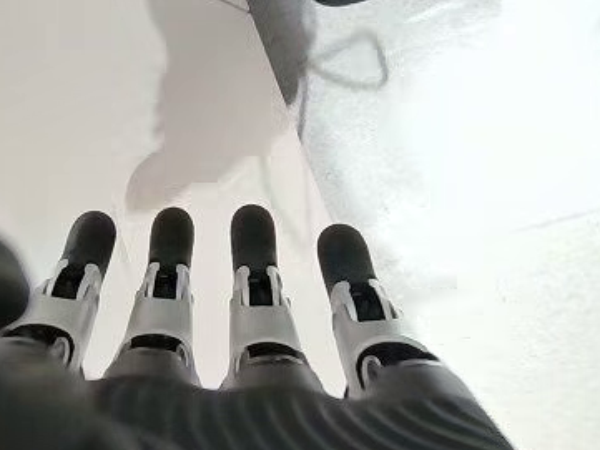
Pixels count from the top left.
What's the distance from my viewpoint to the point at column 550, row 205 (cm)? About 52.1 cm.
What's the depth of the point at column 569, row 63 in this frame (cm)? About 49.4 cm.
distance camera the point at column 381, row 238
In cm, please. About 56.0 cm.
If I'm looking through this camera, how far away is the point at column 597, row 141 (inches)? About 19.8 in.
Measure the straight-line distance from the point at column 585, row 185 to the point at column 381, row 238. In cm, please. About 17.7 cm.
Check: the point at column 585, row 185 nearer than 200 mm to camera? No.
